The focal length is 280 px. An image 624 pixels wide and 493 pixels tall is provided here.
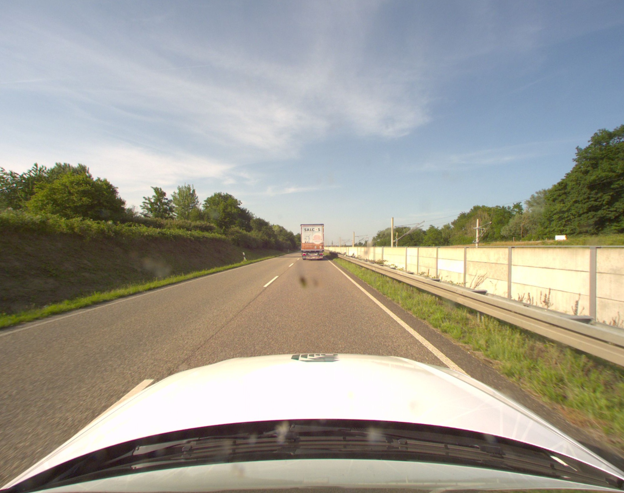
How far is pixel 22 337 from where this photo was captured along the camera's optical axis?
4.88m

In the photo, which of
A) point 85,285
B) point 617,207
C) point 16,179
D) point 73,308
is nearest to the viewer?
point 73,308

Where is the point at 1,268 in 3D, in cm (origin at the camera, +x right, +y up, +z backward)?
(-989, -69, -901)

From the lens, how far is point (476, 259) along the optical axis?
20.7 meters

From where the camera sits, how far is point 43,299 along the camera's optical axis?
894cm

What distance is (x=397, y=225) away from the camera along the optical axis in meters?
42.6

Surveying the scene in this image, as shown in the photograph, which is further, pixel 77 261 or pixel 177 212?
pixel 177 212

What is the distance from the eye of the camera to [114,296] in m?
8.67

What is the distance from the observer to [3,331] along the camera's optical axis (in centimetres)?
522

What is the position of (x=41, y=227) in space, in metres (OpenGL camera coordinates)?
(-11.89, 0.82, -12.44)

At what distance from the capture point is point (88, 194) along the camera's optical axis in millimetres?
28104

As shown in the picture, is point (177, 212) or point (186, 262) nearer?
point (186, 262)

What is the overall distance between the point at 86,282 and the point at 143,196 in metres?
48.3

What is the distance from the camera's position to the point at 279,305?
742 centimetres

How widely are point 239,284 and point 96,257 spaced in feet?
24.6

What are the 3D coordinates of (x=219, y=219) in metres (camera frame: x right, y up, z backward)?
(-13.74, 3.96, -41.94)

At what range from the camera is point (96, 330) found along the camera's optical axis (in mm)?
5304

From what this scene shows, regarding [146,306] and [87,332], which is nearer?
[87,332]

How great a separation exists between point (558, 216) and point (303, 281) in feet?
219

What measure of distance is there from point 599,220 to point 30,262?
7440 centimetres

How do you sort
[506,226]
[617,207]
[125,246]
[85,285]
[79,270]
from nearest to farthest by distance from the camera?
[85,285]
[79,270]
[125,246]
[617,207]
[506,226]

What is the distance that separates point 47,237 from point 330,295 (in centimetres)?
1272

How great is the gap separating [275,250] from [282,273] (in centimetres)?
5539
